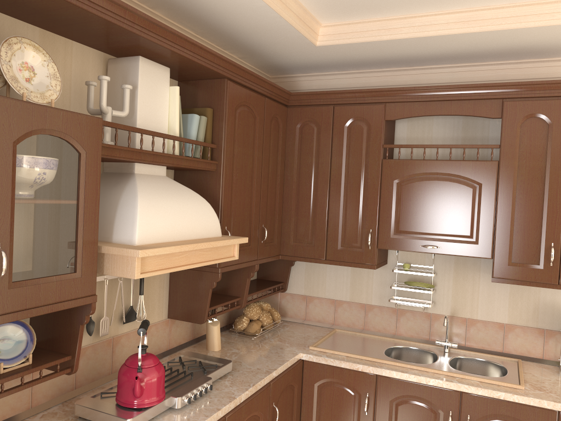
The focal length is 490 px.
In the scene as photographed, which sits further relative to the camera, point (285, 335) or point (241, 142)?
point (285, 335)

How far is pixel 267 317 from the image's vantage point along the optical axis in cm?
297

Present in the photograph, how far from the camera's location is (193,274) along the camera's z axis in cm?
244

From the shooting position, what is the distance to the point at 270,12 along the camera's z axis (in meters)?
2.18

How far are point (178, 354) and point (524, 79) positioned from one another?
240 centimetres

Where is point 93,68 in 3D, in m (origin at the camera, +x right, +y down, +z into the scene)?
(-0.76, -0.58, 1.98)

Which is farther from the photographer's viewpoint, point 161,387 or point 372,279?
point 372,279

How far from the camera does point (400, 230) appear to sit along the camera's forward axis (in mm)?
2715

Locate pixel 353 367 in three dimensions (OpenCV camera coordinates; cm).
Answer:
(38, 81, 252)

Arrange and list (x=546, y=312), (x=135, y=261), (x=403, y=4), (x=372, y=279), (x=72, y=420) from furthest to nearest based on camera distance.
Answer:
(x=372, y=279) > (x=546, y=312) > (x=403, y=4) > (x=72, y=420) > (x=135, y=261)

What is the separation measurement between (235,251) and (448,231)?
1168mm

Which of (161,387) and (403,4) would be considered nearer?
(161,387)

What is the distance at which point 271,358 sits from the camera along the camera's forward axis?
2528mm

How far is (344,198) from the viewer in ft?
9.36

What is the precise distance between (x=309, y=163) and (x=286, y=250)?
0.55 meters

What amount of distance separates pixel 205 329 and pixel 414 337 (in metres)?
1.27

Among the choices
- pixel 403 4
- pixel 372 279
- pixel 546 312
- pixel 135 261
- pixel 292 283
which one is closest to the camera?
pixel 135 261

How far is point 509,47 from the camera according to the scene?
8.15 feet

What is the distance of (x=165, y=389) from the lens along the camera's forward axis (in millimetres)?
1950

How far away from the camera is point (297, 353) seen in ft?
8.65

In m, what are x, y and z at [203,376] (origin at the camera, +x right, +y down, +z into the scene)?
(-0.33, 0.71, 2.09)

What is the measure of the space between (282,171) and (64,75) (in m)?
1.43

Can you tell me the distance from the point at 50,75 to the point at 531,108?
2182mm
